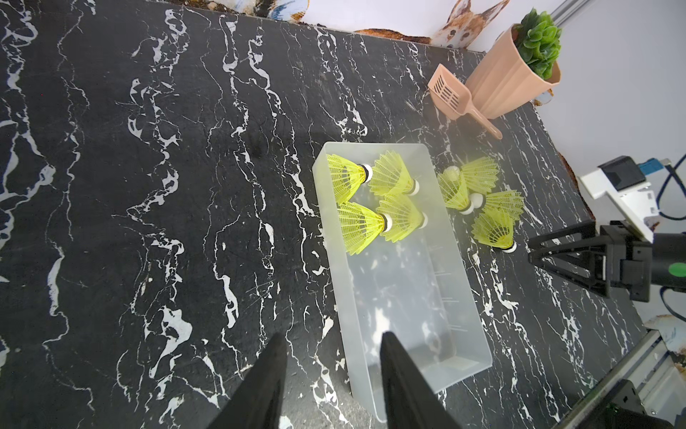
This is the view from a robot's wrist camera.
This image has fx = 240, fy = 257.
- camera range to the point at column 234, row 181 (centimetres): 30.3
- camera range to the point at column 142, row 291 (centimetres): 23.9
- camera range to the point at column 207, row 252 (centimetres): 26.9
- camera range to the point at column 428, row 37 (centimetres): 57.4
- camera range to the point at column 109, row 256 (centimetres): 23.7
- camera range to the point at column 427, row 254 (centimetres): 37.4
